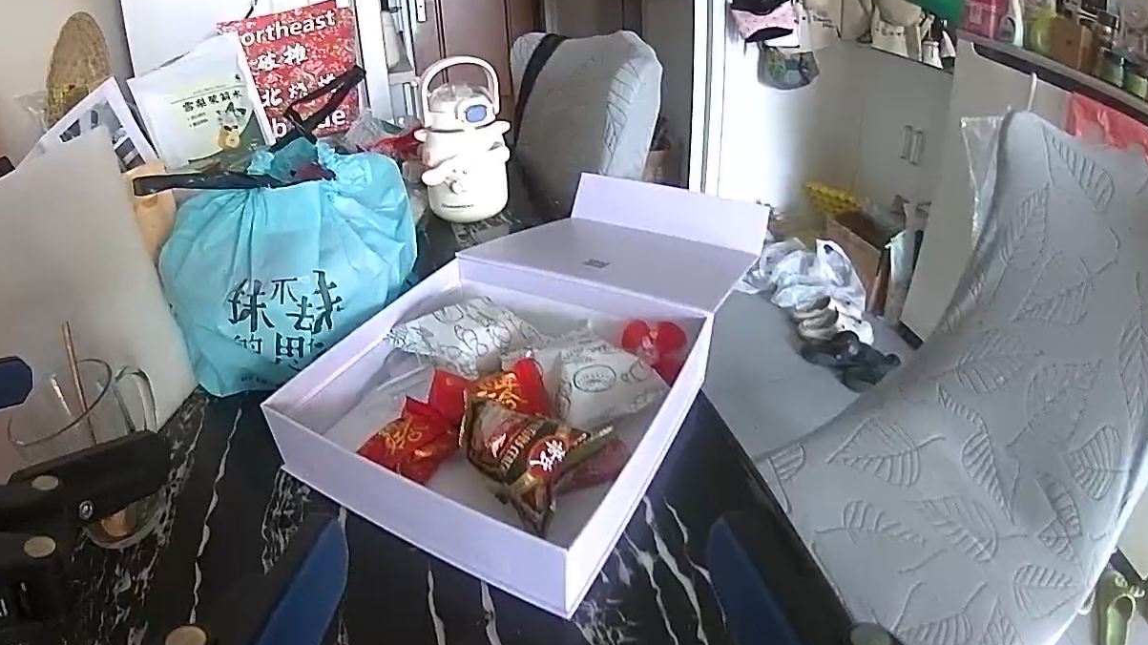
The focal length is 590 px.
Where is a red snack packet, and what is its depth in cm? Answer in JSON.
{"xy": [412, 443], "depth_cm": 36.0}
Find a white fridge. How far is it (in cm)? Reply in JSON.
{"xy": [178, 4], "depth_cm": 80.3}
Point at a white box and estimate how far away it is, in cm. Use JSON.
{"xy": [639, 249], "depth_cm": 54.5}
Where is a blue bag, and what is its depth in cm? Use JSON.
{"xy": [274, 271], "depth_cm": 37.5}
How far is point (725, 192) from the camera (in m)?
2.108
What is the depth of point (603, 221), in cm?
65.6
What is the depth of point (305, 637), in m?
0.090
